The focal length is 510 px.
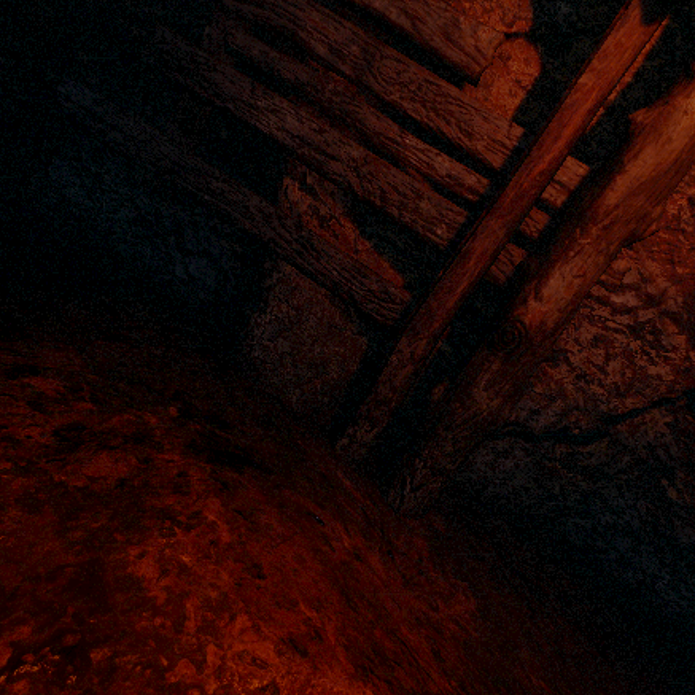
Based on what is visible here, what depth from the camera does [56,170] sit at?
388 cm

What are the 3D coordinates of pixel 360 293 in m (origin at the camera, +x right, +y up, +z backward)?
(0.07, 0.31, -3.03)

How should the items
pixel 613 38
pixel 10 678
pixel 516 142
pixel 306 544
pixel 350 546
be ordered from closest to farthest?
pixel 10 678 < pixel 306 544 < pixel 350 546 < pixel 613 38 < pixel 516 142

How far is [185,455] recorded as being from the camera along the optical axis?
2.02m

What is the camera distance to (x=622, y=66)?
7.94 ft

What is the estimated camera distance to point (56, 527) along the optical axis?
1.50m

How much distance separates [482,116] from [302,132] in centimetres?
99

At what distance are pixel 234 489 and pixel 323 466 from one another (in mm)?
808

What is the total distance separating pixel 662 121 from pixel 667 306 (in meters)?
1.35

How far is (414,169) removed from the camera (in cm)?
290

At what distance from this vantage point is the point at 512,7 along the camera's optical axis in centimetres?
296

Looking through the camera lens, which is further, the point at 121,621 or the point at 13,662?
the point at 121,621

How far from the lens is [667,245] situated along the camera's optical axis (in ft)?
10.3

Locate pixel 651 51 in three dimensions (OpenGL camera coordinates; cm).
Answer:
(165, 160, -290)

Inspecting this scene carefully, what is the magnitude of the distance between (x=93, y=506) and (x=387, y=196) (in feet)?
7.10

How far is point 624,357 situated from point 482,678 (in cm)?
227

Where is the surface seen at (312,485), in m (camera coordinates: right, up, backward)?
(-0.17, -0.69, -2.47)

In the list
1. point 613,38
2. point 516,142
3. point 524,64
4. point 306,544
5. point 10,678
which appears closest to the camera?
point 10,678

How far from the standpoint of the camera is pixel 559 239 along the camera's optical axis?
2.56 m

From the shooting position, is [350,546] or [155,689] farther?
[350,546]

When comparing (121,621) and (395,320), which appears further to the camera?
(395,320)

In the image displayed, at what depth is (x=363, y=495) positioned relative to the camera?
9.18 feet

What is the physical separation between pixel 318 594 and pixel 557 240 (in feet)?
6.48
